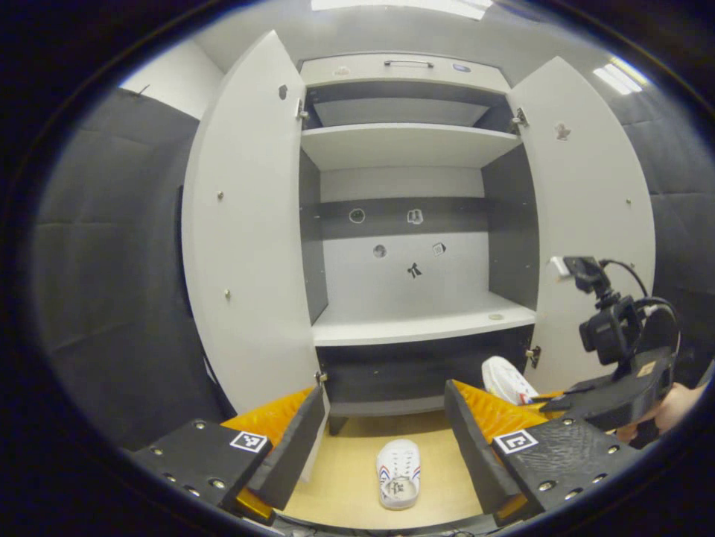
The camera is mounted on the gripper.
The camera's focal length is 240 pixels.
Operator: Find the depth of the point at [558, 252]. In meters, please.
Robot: 0.208
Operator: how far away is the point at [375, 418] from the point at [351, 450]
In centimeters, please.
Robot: 10.4
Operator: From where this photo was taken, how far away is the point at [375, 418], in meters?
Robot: 0.392
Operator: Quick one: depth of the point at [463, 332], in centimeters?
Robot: 24.9
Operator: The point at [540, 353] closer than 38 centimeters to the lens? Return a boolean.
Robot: true
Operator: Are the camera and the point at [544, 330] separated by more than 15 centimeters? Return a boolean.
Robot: true
